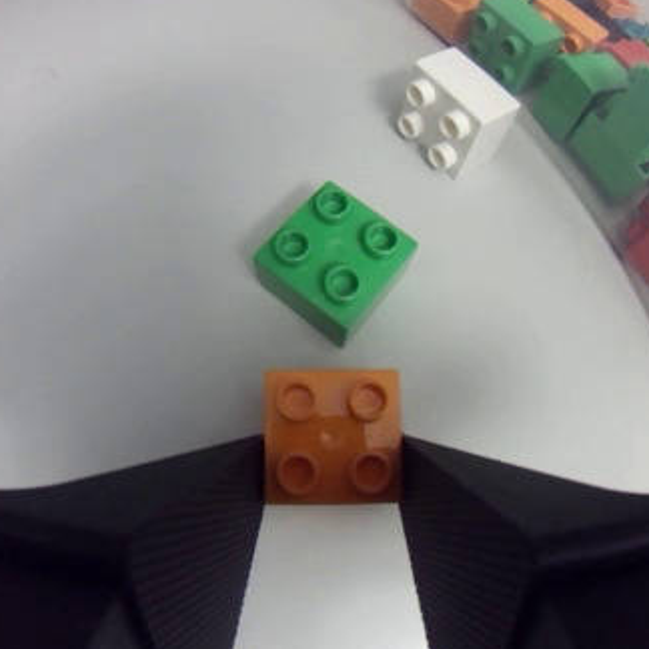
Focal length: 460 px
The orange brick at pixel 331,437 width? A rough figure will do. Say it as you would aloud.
three centimetres
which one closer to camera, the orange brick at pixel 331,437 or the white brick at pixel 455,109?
the orange brick
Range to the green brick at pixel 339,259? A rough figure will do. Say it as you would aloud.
twelve centimetres
